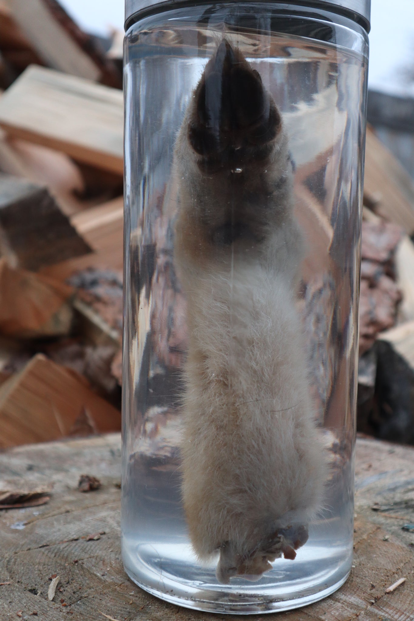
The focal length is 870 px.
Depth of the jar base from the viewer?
29.2cm

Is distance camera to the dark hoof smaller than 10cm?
No

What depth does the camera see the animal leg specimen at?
29.2cm

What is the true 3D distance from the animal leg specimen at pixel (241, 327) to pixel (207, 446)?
4.2cm

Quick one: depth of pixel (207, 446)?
29.4cm

